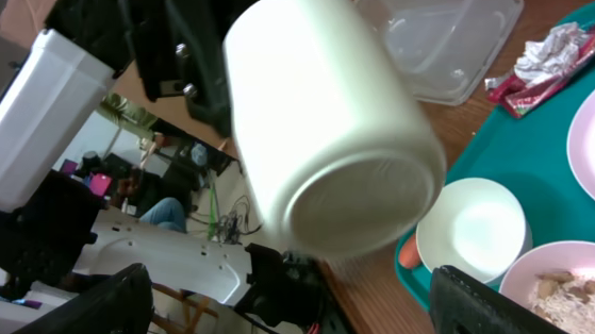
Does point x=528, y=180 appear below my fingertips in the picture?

No.

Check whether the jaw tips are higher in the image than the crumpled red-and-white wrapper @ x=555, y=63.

No.

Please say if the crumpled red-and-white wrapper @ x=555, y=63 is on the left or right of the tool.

Right.

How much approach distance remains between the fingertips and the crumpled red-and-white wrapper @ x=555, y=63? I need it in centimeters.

About 32.8 centimeters.

